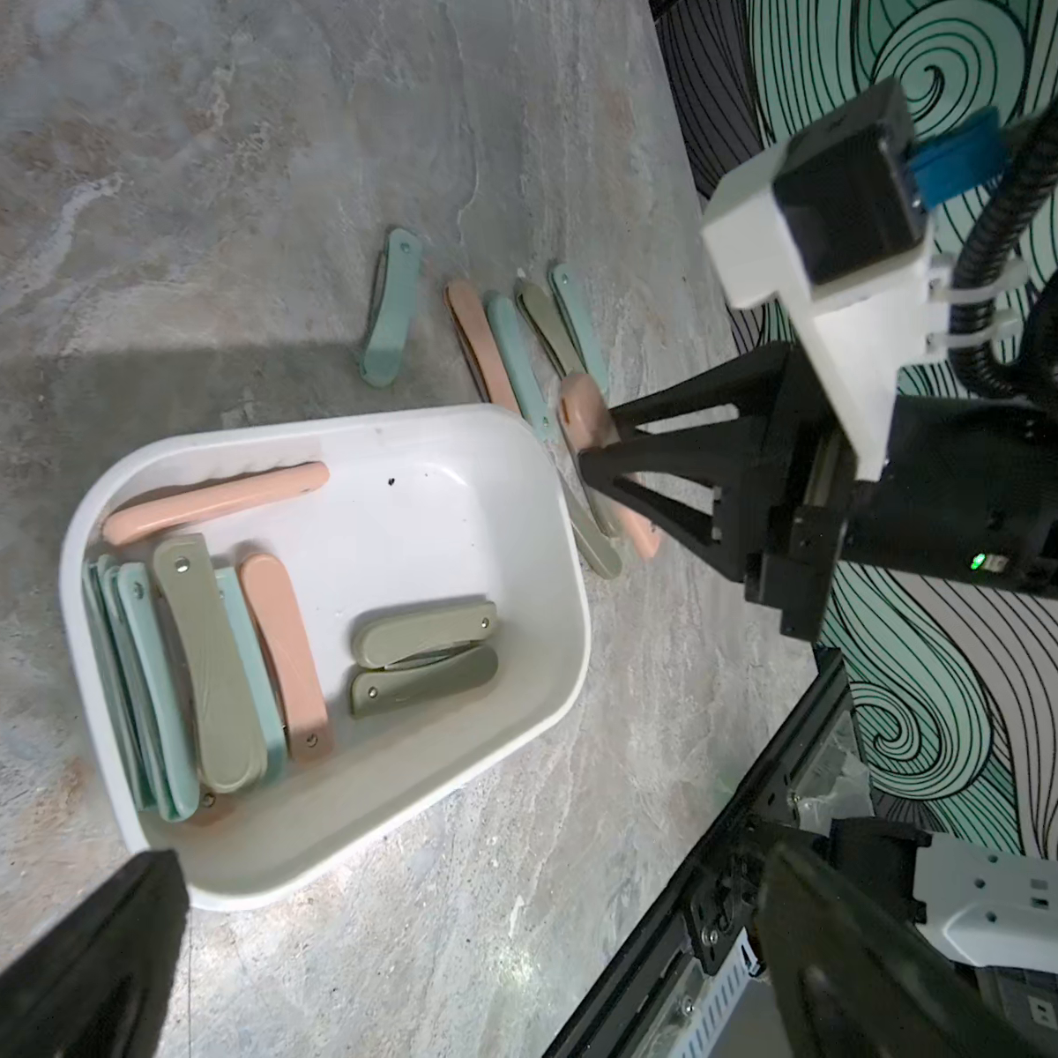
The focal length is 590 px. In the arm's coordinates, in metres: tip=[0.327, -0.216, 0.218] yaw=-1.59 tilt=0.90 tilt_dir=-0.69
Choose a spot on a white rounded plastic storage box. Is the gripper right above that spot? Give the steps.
White rounded plastic storage box: pixel (433, 519)
Where the gripper would land: (184, 748)
Offset right in the image ≈ 0.136 m
Offset up in the image ≈ 0.110 m
Image right, in the arm's axes = (cos(yaw), sin(yaw)) = (cos(-1.59), sin(-1.59)) = (-0.019, -1.000)
Image up, in the arm's axes = (-sin(yaw), cos(yaw)) = (1.000, -0.019)
Move = offset right × image right + offset up × image up = 0.136 × (-0.019, -1.000) + 0.110 × (1.000, -0.019) = (0.107, -0.138) m
Target = tip + move = (0.327, -0.216) + (0.107, -0.138) = (0.434, -0.354) m
Length of the move = √(0.107² + (-0.138)²) = 0.175 m
Lined up (within 0.02 m)? 0.175 ≥ 0.02, so no
